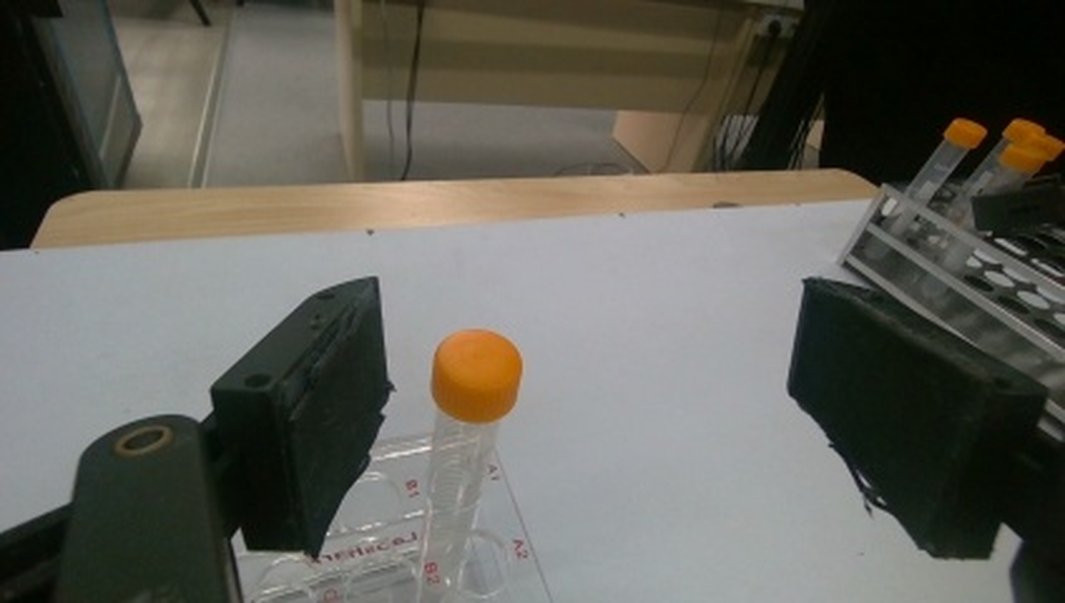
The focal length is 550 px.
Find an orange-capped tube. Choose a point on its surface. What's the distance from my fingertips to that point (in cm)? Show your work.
Where the fingertips would meet: at (580, 311), depth: about 11.2 cm
Orange-capped tube: at (478, 358), depth: about 12.7 cm
Ahead = object depth - fingertip depth = 12.7 - 11.2 = 1.5 cm
Right of the fingertips: about -2.2 cm
Down from the fingertips: about 1.1 cm
Total distance = sqrt(ahead^2 + right^2 + down^2) = sqrt(1.5^2 + (-2.2)^2 + 1.1^2) = 2.9 cm
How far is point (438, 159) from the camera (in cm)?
200.2
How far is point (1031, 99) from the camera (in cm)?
98.5
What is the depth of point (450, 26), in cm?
138.2
